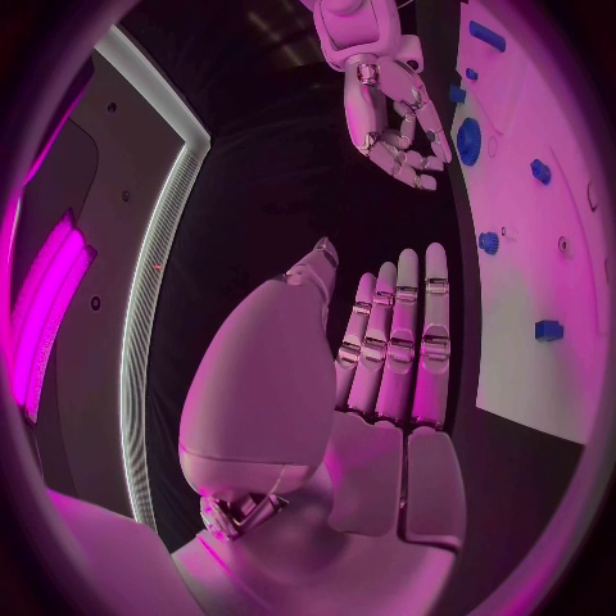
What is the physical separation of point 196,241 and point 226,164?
0.490 meters

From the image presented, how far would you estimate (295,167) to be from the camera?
0.754m

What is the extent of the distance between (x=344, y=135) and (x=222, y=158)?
0.896m

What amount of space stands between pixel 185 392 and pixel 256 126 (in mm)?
1451

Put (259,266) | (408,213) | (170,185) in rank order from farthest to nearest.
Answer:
(170,185), (259,266), (408,213)

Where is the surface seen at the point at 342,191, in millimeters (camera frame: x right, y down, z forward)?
(126, -381, 649)

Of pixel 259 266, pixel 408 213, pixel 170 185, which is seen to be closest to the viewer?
pixel 408 213

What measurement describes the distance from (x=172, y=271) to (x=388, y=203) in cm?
127.1

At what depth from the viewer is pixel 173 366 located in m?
0.778

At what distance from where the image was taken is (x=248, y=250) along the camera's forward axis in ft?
2.439

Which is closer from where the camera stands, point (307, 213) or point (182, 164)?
point (307, 213)

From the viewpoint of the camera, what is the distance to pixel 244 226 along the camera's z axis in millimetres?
781

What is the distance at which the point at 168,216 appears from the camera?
93.8 centimetres

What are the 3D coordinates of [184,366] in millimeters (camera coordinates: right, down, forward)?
(-671, 249, 753)

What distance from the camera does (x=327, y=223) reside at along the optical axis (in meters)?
0.643

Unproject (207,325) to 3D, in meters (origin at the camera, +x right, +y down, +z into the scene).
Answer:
(-0.499, 0.068, 0.745)

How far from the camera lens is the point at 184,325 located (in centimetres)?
79.9

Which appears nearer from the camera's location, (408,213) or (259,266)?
(408,213)

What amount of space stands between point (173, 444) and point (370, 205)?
4.591 ft

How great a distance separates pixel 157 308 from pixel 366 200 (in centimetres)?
136.6

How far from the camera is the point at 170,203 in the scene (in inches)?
36.76

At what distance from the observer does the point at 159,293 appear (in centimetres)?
94.2
